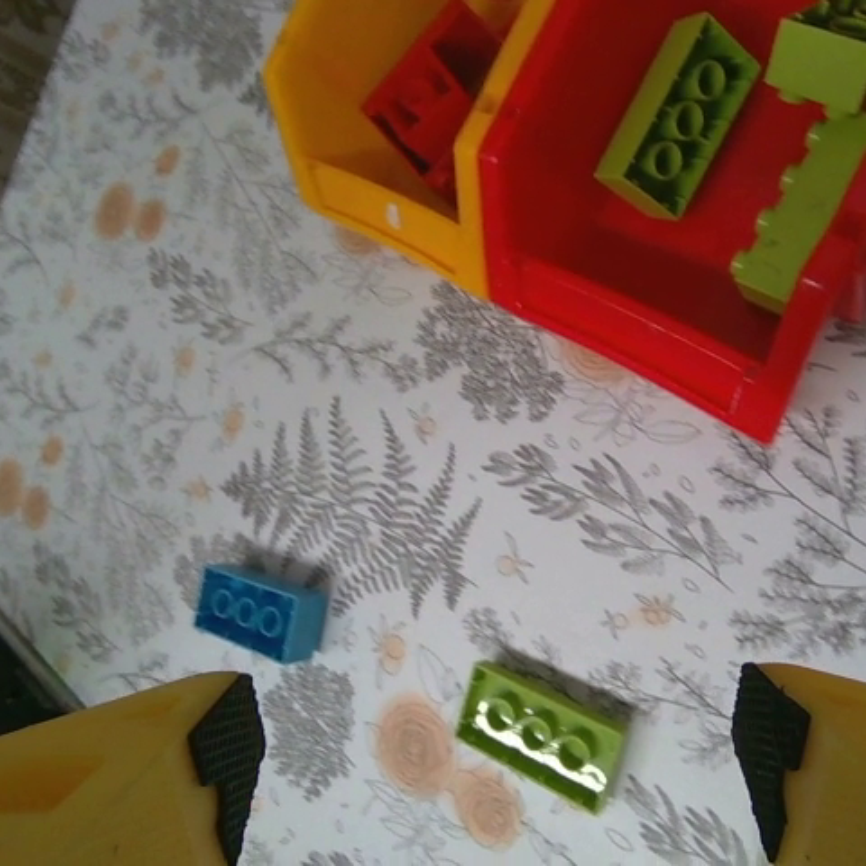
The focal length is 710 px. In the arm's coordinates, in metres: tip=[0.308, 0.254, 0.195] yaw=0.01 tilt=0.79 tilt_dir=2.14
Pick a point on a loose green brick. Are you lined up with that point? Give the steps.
Loose green brick: pixel (547, 731)
Spot straight below the gripper: (734, 619)
Offset right in the image ≈ -0.069 m
Offset up in the image ≈ -0.041 m
Image right, in the arm's axes = (cos(yaw), sin(yaw)) = (cos(0.01), sin(0.01)) = (1.000, 0.010)
Image up, in the arm's axes = (-sin(yaw), cos(yaw)) = (-0.010, 1.000)
Move = offset right × image right + offset up × image up = -0.069 × (1.000, 0.010) + (-0.041) × (-0.010, 1.000) = (-0.069, -0.042) m
Goal = tip + move = (0.308, 0.254) + (-0.069, -0.042) = (0.239, 0.212) m
Length of the move = √((-0.069)² + (-0.042)²) = 0.081 m
Lined up (within 0.02 m)? 0.081 ≥ 0.02, so no
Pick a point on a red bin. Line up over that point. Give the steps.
Red bin: pixel (628, 345)
Spot straight below the gripper: (734, 619)
Offset right in the image ≈ -0.020 m
Offset up in the image ≈ 0.093 m
Image right, in the arm's axes = (cos(yaw), sin(yaw)) = (cos(0.01), sin(0.01)) = (1.000, 0.010)
Image up, in the arm's axes = (-sin(yaw), cos(yaw)) = (-0.010, 1.000)
Move = offset right × image right + offset up × image up = -0.020 × (1.000, 0.010) + 0.093 × (-0.010, 1.000) = (-0.021, 0.093) m
Goal = tip + move = (0.308, 0.254) + (-0.021, 0.093) = (0.287, 0.347) m
Length of the move = √((-0.021)² + 0.093²) = 0.095 m
Already lined up (within 0.02 m)? 0.095 ≥ 0.02, so no
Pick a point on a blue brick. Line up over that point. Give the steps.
Blue brick: pixel (262, 612)
Spot straight below the gripper: (734, 619)
Offset right in the image ≈ -0.205 m
Offset up in the image ≈ 0.002 m
Image right, in the arm's axes = (cos(yaw), sin(yaw)) = (cos(0.01), sin(0.01)) = (1.000, 0.010)
Image up, in the arm's axes = (-sin(yaw), cos(yaw)) = (-0.010, 1.000)
Move = offset right × image right + offset up × image up = -0.205 × (1.000, 0.010) + 0.002 × (-0.010, 1.000) = (-0.205, 0.000) m
Goal = tip + move = (0.308, 0.254) + (-0.205, 0.000) = (0.103, 0.254) m
Length of the move = √((-0.205)² + 0.000²) = 0.205 m
Already lined up (within 0.02 m)? 0.205 ≥ 0.02, so no
